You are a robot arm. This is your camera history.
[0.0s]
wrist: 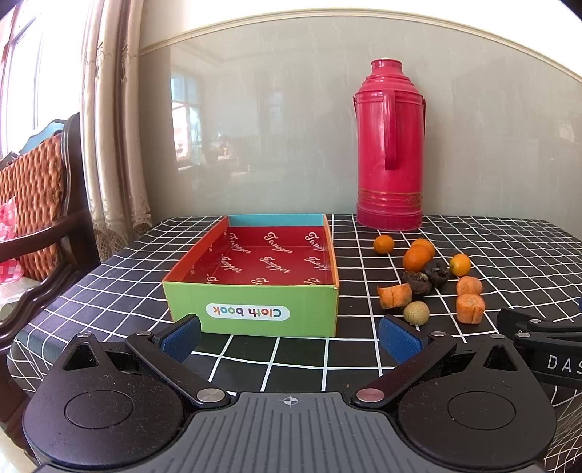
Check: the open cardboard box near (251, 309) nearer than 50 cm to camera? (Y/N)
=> Y
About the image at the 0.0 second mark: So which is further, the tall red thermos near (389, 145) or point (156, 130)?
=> point (156, 130)
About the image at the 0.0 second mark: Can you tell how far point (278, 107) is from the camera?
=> 59.2 cm
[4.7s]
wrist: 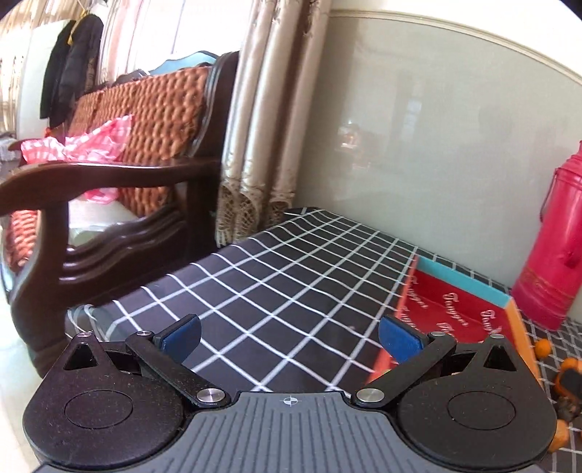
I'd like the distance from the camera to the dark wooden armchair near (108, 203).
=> 69.1 cm
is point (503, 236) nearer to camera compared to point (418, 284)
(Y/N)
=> N
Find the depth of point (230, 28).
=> 73.8 cm
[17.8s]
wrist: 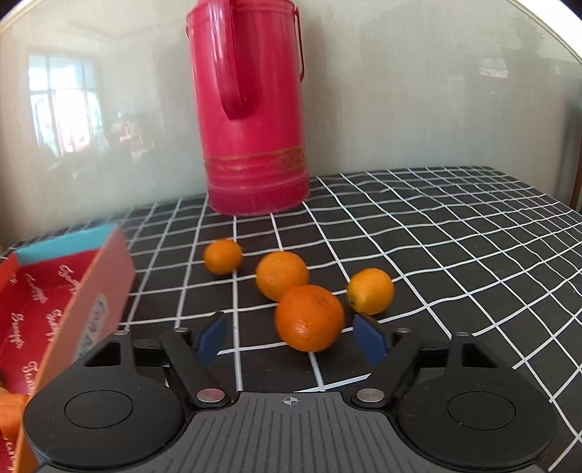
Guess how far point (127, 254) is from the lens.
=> 22.5 cm
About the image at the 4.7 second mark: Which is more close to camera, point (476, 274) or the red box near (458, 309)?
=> the red box near (458, 309)
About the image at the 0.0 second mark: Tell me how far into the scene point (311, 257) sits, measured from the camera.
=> 40.6 cm
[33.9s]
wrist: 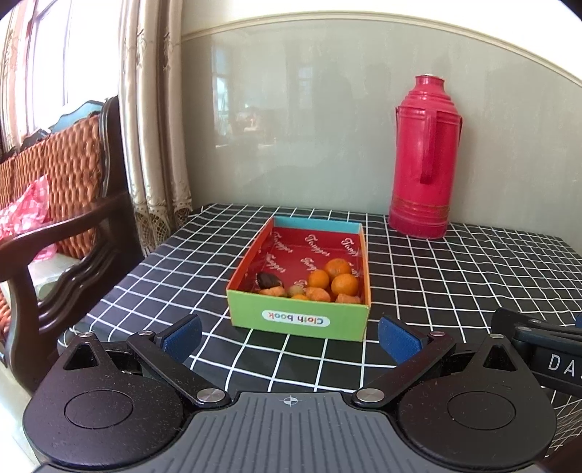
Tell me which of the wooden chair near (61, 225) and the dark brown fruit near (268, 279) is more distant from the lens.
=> the wooden chair
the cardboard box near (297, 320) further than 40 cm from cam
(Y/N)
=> N
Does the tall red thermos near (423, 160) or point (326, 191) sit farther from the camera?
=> point (326, 191)
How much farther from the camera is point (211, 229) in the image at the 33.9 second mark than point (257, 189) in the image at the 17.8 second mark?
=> 27.0 cm
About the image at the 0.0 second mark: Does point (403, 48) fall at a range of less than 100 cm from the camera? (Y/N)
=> Y
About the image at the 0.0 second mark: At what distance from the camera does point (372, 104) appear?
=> 43.6 cm
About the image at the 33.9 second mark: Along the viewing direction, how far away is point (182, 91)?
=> 65.6 cm
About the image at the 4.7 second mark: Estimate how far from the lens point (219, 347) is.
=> 21.8 cm
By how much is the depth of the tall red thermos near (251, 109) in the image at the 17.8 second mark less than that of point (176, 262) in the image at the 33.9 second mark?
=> 19.4 cm
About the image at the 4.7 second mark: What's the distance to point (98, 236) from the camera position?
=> 50.4 cm
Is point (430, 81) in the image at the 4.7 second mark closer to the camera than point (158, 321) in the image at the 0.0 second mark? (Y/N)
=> N
